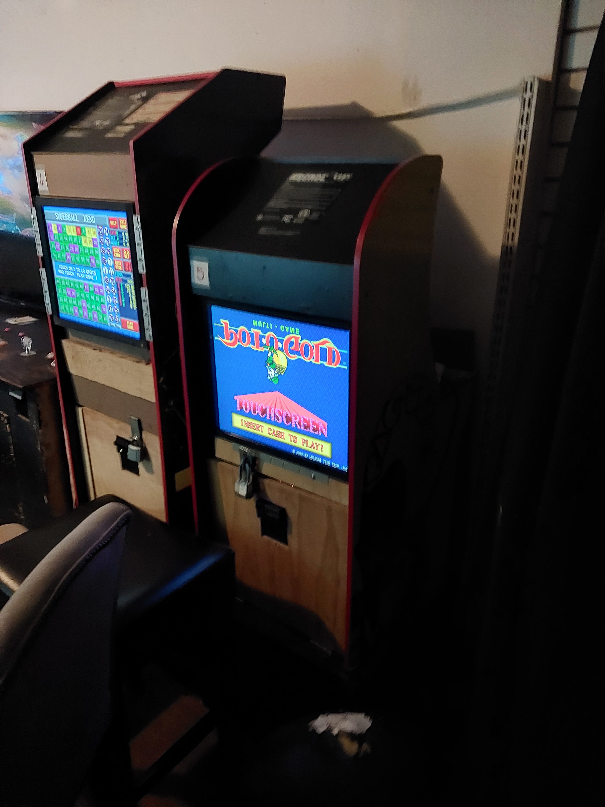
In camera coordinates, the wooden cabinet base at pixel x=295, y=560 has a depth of 1.94m.
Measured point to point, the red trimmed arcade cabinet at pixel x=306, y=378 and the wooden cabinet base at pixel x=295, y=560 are 0.48m apart.
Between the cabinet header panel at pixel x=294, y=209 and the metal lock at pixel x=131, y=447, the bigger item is the cabinet header panel.
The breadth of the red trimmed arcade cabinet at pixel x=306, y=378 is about 0.56m.
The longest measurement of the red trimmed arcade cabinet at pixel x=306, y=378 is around 1.08m.
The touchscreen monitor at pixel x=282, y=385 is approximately 0.36m in width.
